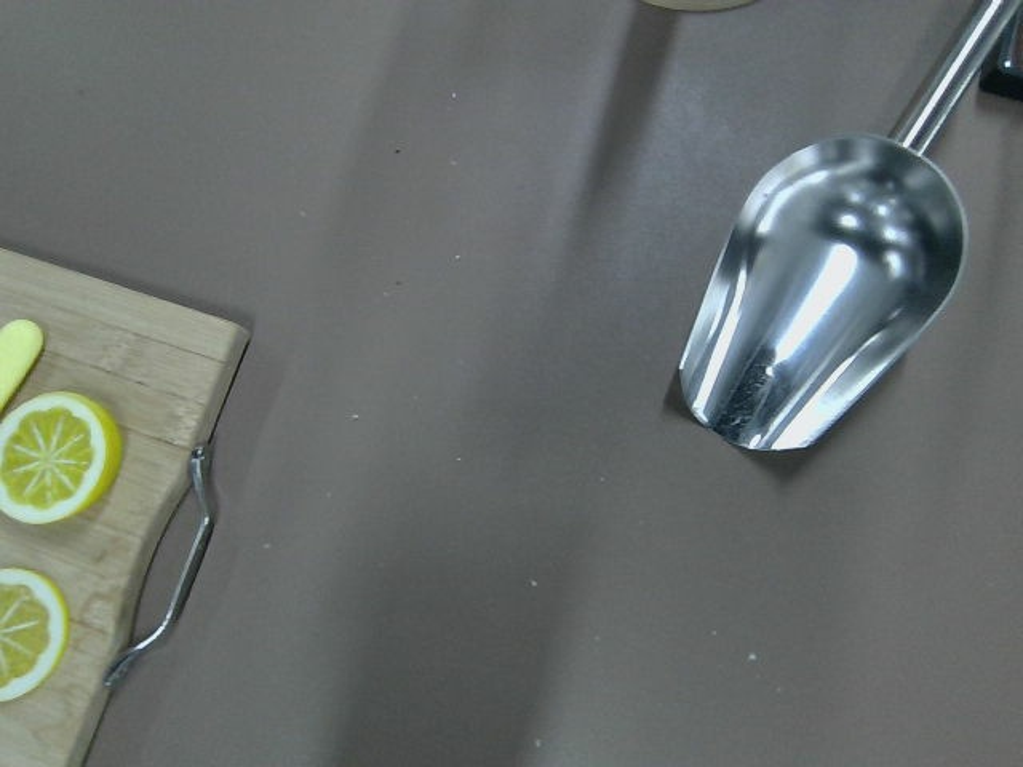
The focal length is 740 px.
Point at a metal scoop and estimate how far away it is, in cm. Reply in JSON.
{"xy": [839, 262], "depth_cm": 33.7}
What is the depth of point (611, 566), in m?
0.346
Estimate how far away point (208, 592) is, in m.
0.354
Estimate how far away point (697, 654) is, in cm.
33.6
